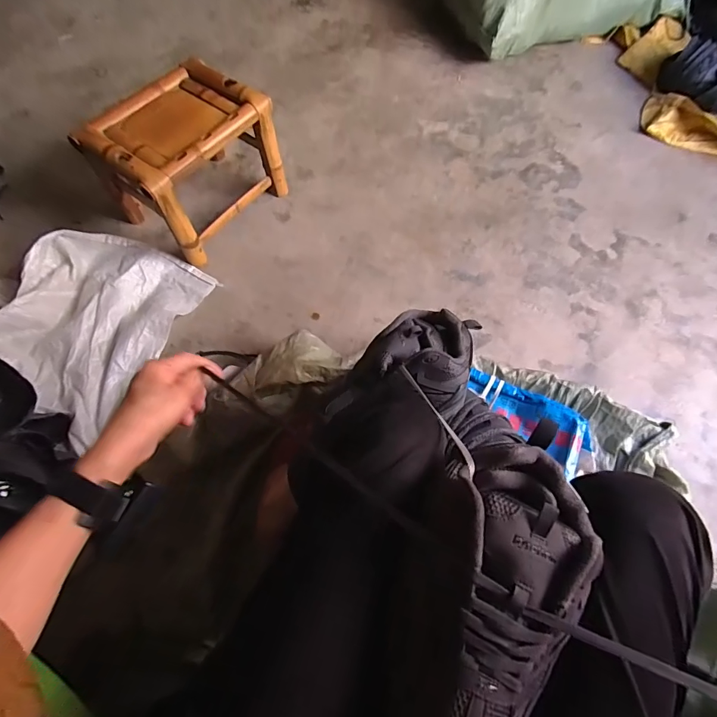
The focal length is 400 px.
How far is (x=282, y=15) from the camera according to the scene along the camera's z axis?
1617 millimetres

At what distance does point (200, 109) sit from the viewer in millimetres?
935

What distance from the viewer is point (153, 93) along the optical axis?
96.5 cm

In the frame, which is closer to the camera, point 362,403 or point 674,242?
point 362,403

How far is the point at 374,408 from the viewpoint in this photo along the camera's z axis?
0.380 meters

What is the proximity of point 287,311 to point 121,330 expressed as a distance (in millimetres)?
387

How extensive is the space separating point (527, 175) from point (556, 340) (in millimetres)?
551

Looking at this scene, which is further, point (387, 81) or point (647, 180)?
point (387, 81)

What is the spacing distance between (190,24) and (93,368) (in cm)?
150.2

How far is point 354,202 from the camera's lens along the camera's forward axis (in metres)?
1.149

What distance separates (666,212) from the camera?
44.63 inches

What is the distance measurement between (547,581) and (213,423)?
64.4cm

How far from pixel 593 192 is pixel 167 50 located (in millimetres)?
1572

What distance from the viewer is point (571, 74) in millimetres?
1414

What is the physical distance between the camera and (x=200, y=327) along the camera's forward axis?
95.7 centimetres

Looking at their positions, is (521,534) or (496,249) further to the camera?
(496,249)

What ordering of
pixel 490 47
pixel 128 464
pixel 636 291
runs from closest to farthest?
pixel 128 464, pixel 636 291, pixel 490 47

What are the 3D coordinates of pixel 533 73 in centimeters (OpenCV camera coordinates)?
(61.5, -100.0, 140.9)

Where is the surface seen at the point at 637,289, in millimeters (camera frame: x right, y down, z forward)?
(700, -172, 1007)

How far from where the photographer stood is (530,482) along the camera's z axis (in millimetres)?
326

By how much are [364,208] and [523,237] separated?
0.446 metres

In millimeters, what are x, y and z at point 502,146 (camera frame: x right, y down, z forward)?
(446, -659, 1247)

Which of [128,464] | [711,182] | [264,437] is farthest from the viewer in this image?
[711,182]
